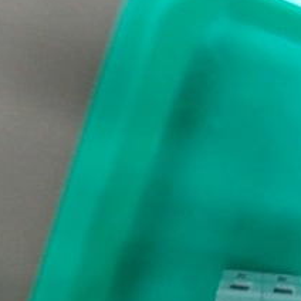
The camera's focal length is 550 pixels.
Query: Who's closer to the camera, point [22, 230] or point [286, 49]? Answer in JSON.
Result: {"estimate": "point [286, 49]"}
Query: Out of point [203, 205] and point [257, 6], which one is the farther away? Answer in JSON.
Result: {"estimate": "point [203, 205]"}
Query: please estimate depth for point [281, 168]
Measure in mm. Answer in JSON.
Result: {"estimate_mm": 227}
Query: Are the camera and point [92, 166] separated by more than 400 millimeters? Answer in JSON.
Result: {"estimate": false}
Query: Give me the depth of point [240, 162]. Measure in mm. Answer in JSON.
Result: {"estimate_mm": 231}
